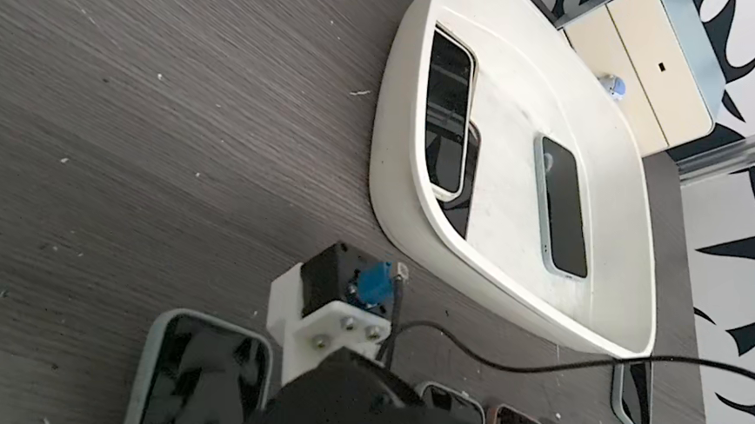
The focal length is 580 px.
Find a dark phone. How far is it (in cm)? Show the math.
Pixel: (563, 201)
Opposite edges: (557, 142), (568, 274)
Size in pixels = sqrt((568 - 557)^2 + (274 - 142)^2) = 132 px
Physical size ≈ 14.4 cm
Distance from the camera = focal length * physical size / size in pixels = 580 * 14.4 / 132 = 63.3 cm
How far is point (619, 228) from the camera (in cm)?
64.6
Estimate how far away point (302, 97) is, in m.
0.42
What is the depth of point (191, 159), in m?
0.34
